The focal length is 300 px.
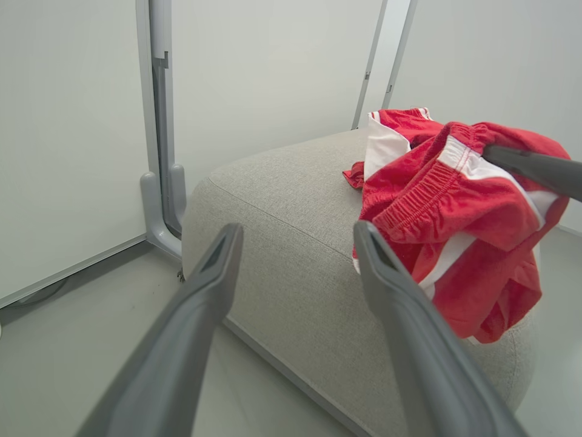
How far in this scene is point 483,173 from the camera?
0.18 m

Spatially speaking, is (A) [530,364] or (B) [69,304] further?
(B) [69,304]

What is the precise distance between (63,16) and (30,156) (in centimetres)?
23.4

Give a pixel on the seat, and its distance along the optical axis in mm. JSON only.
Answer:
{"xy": [282, 199], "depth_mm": 444}

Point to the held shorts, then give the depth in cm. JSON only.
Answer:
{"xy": [458, 212], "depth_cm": 17.8}

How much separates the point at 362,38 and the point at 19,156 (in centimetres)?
122.3

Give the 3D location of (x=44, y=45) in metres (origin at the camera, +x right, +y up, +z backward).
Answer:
(-0.387, 0.272, -0.455)

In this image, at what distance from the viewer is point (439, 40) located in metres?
1.15

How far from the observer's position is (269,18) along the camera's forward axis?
2.583 ft

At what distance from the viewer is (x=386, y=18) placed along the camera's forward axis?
1242mm

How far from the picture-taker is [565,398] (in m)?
0.57

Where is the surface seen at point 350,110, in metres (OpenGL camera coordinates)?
(0.286, 0.519, -1.394)

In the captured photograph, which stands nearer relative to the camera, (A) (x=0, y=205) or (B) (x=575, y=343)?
(A) (x=0, y=205)

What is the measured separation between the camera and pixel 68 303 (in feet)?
2.15

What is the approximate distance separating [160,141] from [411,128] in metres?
0.58

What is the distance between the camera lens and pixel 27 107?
1.551 feet

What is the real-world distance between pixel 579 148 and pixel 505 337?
3.916 feet

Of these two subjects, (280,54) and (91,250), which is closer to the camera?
(91,250)

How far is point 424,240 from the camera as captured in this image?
19.6 cm
